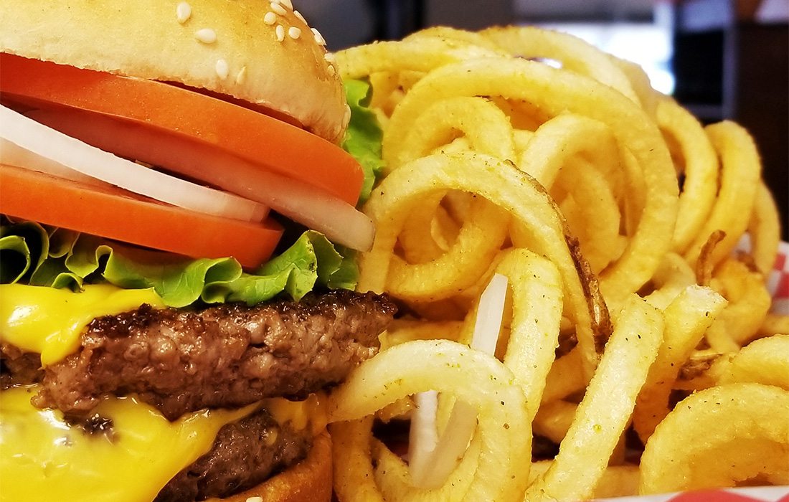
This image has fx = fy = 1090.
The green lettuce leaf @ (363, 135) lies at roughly 29.8 centimetres from the camera.
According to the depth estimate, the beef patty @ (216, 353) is 21.5 centimetres from the camera.
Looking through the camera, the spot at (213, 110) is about 22.3 centimetres away.
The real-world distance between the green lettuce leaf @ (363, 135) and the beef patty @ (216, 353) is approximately 10.1 centimetres.
